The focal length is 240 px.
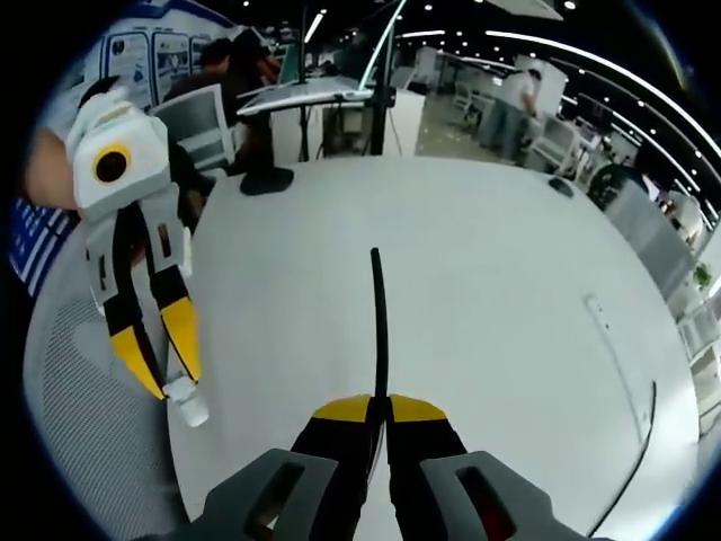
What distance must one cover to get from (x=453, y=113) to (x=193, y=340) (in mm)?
5188

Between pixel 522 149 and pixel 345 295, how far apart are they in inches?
142.37

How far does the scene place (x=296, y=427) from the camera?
0.162 m

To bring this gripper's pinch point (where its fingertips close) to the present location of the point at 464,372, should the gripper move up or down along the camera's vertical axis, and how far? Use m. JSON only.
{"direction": "down", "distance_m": 0.026}

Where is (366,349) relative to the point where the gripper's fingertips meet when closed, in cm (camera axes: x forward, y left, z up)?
(8.7, 0.8, -0.2)

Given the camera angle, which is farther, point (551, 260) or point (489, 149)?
point (489, 149)

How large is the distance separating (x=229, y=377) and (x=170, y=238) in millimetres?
135

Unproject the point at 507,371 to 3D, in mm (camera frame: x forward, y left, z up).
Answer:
(204, -140, -93)

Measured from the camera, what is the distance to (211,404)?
0.522ft

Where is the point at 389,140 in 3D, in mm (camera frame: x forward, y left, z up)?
(1599, -138, 1076)

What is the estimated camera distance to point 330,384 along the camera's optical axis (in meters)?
0.188

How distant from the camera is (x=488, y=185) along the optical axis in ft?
1.493

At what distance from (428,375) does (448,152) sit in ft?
9.685

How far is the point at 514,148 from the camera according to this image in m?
2.502

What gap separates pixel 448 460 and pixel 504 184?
0.594m

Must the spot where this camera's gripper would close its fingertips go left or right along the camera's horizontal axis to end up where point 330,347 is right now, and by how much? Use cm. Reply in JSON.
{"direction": "left", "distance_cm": 4.1}

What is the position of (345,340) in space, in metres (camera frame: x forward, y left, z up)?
(0.216, 0.024, -0.056)

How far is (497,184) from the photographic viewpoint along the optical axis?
471mm

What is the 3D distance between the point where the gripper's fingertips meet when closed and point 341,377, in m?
0.078

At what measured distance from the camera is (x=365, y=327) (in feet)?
0.744

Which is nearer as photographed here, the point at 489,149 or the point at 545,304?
the point at 545,304

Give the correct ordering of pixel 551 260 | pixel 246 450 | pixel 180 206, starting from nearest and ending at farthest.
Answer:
pixel 246 450
pixel 551 260
pixel 180 206

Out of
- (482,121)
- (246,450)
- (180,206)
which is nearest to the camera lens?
(246,450)

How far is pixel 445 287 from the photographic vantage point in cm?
26.5

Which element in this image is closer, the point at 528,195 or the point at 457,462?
the point at 457,462

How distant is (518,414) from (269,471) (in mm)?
230

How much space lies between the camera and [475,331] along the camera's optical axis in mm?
232
